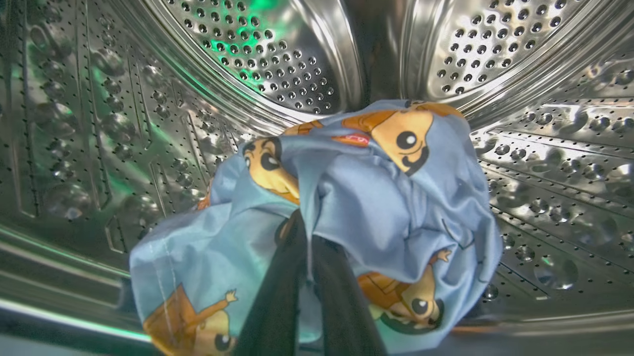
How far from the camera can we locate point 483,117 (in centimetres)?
28.0

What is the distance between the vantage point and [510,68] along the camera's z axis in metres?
0.25

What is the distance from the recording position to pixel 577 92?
21.8 cm

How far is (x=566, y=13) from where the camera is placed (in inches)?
8.06

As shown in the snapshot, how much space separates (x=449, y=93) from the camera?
0.27 metres

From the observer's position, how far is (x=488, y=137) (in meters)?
0.27
